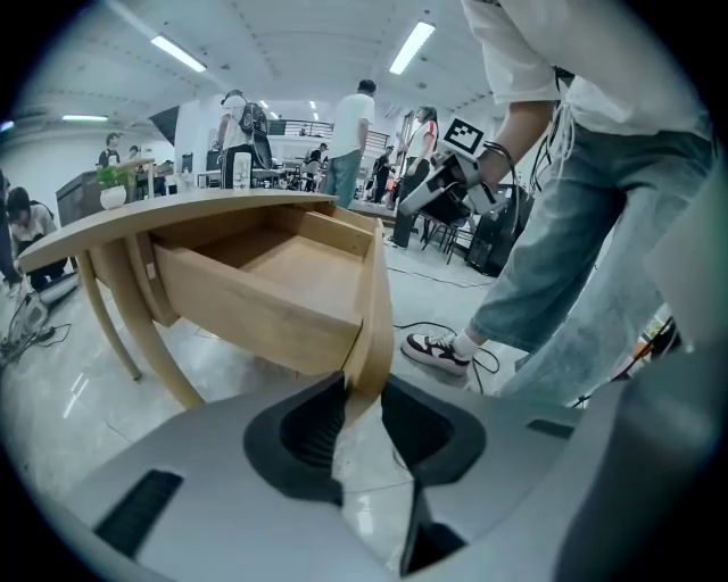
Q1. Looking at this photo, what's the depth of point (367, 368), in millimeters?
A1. Roughly 95 millimeters from the viewpoint.

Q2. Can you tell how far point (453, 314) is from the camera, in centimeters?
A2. That's 94.9 centimeters.

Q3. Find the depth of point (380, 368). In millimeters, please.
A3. I'd say 94 millimeters.

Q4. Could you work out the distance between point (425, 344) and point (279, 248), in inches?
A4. Around 21.6 inches.

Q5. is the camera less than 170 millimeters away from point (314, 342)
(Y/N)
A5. Y

